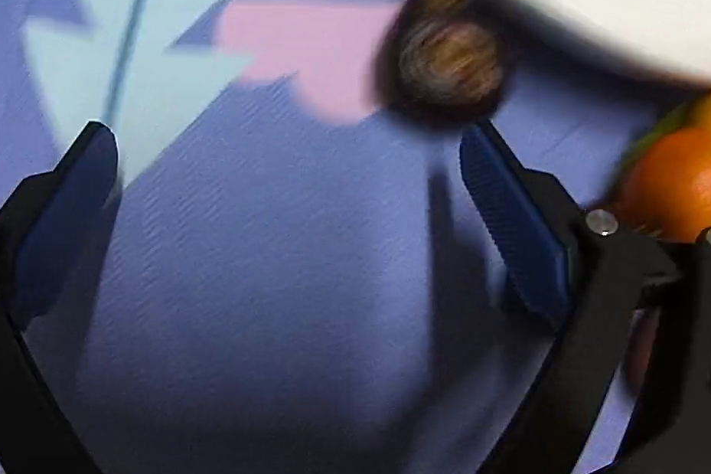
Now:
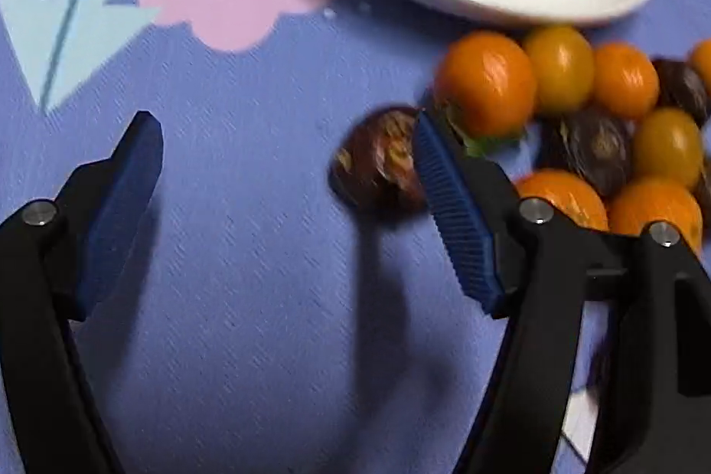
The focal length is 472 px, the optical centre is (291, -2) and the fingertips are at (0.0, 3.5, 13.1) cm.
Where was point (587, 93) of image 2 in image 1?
out of view
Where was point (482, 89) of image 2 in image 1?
[693, 205]
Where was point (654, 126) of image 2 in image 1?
out of view
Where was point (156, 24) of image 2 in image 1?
[244, 82]
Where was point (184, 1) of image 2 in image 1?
[279, 46]
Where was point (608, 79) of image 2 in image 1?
out of view
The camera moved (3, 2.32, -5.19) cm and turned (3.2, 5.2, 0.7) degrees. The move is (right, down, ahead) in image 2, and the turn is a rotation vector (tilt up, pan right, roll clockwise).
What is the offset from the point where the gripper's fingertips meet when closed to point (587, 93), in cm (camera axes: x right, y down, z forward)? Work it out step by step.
In image 1: out of view, so can't triangulate
Depth ~ 15.7 cm
Right of the camera ~ 11.7 cm
Down from the camera ~ 3.8 cm
From the fingertips = (right, down, depth) - fingertips = (11.7, 3.8, 15.7) - (0.0, 3.5, 13.1) = (11.7, 0.3, 2.6) cm
Between the fingers? no
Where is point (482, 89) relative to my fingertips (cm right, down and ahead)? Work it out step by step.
In image 1: (693, 205)
Lens distortion: too large to triangulate
Depth ~ 14.3 cm
Right of the camera ~ 6.2 cm
Down from the camera ~ 3.0 cm
From the fingertips = (right, down, depth) - fingertips = (6.2, 3.0, 14.3) - (0.0, 3.5, 13.1) = (6.2, -0.5, 1.2) cm
Between the fingers? no
